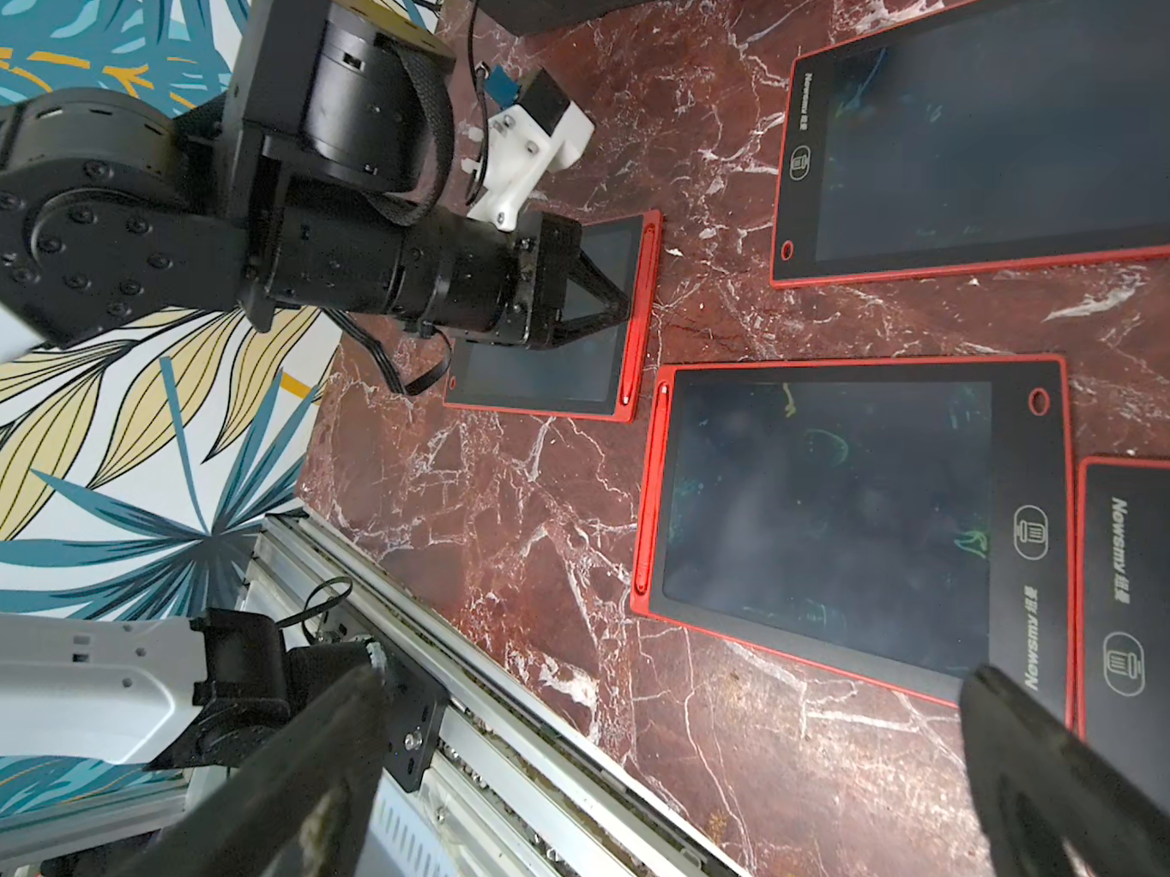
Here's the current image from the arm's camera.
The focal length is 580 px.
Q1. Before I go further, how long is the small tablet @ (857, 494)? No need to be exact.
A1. I'd put the small tablet @ (857, 494) at 223 millimetres.

